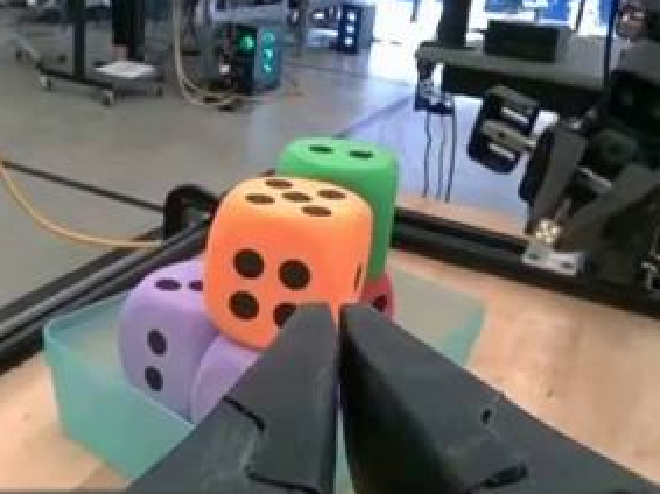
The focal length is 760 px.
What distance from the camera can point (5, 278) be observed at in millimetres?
2289

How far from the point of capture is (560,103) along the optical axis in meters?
1.11

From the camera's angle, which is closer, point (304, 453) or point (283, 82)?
point (304, 453)

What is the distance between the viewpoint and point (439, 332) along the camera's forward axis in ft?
1.88

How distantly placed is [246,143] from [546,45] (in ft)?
9.29

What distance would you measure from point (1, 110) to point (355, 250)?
401.3 centimetres

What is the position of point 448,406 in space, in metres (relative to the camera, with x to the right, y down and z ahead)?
(0.011, 0.015, 0.076)

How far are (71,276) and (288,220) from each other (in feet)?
6.93

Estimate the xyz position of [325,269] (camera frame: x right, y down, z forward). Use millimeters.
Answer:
(-3, 11, 398)

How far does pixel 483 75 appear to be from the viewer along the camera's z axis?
1147 mm

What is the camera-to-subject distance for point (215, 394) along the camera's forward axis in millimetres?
423

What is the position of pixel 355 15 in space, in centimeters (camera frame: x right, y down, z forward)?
(17.5, -165.8, 532.8)

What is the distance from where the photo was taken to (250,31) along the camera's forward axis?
15.028 ft

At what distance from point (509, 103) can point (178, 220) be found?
395 millimetres

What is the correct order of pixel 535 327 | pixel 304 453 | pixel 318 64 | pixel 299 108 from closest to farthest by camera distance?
pixel 304 453
pixel 535 327
pixel 299 108
pixel 318 64

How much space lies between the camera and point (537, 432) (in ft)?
0.23

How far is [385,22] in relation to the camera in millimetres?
5358

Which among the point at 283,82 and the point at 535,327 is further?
the point at 283,82

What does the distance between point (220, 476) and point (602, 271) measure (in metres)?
0.73

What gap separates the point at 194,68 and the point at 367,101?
3.732ft

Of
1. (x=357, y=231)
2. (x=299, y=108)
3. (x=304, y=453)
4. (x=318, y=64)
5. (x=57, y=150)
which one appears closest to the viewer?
(x=304, y=453)

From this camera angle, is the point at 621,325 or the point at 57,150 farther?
the point at 57,150

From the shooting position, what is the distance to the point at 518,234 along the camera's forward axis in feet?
2.76
